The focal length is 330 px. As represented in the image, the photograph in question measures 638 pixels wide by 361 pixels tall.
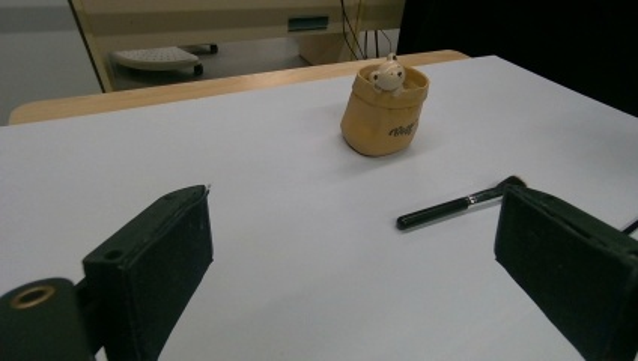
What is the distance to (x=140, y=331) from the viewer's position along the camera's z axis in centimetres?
6.3

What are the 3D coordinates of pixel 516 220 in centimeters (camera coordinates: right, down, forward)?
(5.3, 1.1, 8.7)

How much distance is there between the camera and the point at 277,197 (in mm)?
296

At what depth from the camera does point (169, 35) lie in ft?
4.289

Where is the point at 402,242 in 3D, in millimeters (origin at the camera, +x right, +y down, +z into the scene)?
(68, 51, 268)

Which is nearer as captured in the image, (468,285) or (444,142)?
(468,285)

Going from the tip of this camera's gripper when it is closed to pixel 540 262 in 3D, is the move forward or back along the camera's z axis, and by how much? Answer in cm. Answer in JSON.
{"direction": "back", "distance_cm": 3.5}

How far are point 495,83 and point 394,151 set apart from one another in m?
0.323

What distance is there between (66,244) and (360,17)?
1.714 m

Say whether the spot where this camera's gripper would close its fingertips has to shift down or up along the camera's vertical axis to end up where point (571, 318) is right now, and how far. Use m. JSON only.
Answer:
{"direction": "down", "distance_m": 0.022}

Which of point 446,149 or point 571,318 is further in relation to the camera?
point 446,149

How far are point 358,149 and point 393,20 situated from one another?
1684mm

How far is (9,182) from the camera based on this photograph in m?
0.281

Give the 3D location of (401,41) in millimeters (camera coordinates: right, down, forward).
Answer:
(397, -680, 1588)

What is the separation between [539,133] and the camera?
432 millimetres

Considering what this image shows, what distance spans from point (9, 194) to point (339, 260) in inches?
10.96

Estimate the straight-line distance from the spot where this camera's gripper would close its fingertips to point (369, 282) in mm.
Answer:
143

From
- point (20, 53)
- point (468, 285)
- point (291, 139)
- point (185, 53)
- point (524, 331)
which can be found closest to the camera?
point (524, 331)

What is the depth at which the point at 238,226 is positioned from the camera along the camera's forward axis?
0.266m

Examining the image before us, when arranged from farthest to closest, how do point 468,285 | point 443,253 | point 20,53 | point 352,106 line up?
point 20,53 > point 352,106 > point 443,253 > point 468,285

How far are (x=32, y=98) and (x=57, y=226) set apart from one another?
4.068ft

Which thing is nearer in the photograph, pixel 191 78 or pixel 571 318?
pixel 571 318

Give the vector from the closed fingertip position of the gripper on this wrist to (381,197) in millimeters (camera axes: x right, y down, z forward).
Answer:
(49, 9, 195)

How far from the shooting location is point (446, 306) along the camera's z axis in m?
0.227

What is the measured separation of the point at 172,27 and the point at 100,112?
1.076 m

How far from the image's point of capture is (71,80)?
3.852 ft

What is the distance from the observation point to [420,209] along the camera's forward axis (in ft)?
0.983
